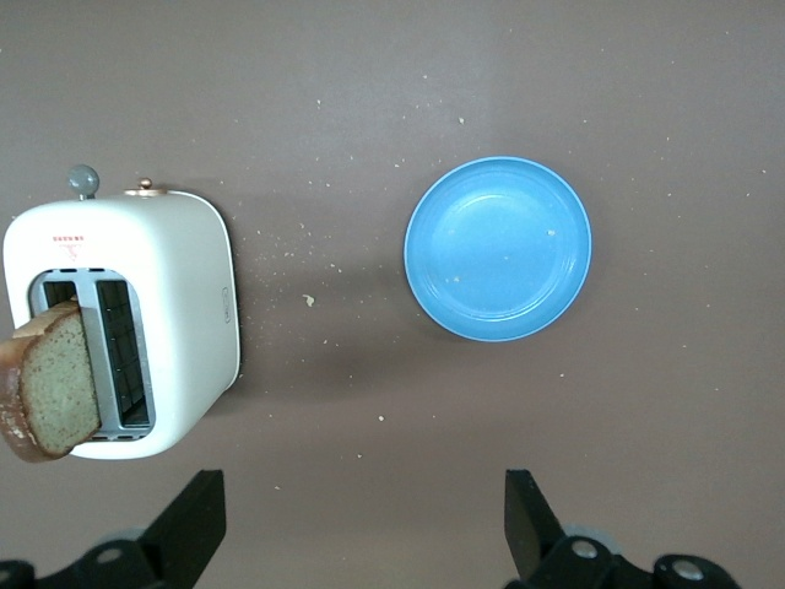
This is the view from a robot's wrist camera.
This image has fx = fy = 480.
With respect to the gripper tips, the lateral displacement of the bread slice is 9.6 inches left.
The picture puts the bread slice at a depth of 13.5 inches.
